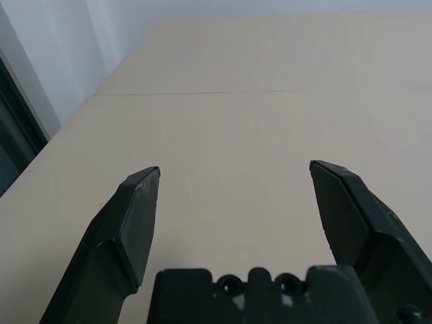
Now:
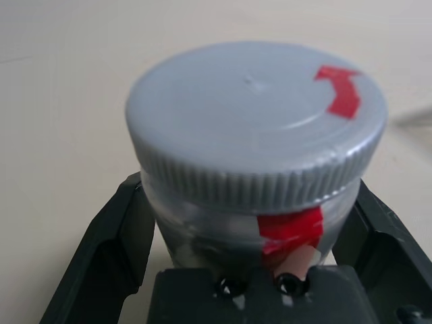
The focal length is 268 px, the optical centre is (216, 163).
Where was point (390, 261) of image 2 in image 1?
on the gripper
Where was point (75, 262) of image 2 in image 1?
on the gripper
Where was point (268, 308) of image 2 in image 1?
on the gripper
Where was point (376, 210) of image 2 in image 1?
on the gripper
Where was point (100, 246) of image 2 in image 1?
on the gripper
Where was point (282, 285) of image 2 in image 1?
on the gripper
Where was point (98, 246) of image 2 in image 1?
on the gripper
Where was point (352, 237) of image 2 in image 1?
on the gripper
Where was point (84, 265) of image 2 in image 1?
on the gripper
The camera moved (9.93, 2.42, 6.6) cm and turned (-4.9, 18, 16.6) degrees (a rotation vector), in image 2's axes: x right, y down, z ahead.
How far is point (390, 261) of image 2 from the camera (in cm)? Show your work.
Match in image 1: it moves with the camera, so can't triangulate
Depth by eye ≈ 7.5 cm
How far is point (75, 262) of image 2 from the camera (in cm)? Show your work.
Match in image 1: it moves with the camera, so can't triangulate
Depth by eye ≈ 7.1 cm
